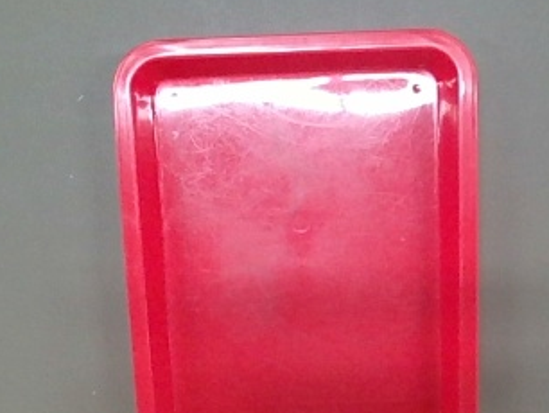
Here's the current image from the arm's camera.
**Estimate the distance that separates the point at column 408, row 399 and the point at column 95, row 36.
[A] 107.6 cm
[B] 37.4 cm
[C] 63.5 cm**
[B] 37.4 cm

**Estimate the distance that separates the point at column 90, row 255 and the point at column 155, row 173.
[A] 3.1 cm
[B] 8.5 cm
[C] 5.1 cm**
[B] 8.5 cm

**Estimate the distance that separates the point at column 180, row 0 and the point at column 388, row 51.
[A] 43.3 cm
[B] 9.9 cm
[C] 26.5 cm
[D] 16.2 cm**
[D] 16.2 cm

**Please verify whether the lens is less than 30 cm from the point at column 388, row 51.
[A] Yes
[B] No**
[B] No

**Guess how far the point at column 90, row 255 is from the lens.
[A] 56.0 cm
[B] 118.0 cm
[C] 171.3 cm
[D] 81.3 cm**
[A] 56.0 cm

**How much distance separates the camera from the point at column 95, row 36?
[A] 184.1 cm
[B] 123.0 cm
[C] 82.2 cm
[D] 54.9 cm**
[D] 54.9 cm

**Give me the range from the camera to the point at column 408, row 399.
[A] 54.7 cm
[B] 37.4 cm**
[A] 54.7 cm

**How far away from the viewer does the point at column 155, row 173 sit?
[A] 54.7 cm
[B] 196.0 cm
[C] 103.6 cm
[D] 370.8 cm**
[A] 54.7 cm

